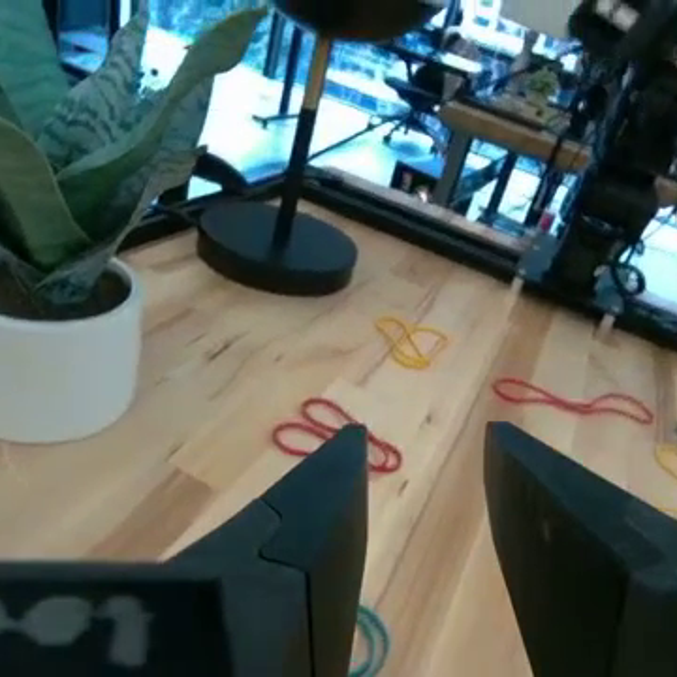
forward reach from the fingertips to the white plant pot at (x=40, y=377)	181 millimeters.
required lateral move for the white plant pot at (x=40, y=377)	Left.
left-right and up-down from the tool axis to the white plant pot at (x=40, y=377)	Left by 178 millimeters, down by 63 millimeters.
